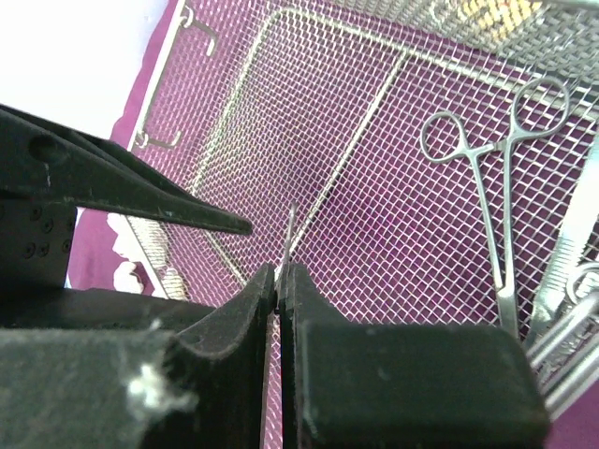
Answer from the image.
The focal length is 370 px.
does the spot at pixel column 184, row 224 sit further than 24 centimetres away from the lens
No.
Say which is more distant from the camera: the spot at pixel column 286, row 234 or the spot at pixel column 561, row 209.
The spot at pixel column 286, row 234.
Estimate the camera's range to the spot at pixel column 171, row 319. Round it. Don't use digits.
Fourteen centimetres.
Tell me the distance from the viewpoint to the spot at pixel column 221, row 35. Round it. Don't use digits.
Thirty-four centimetres.
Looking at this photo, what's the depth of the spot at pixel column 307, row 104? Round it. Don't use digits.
Twenty-eight centimetres.
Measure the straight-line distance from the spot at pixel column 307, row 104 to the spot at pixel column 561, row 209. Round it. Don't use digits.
Eighteen centimetres.
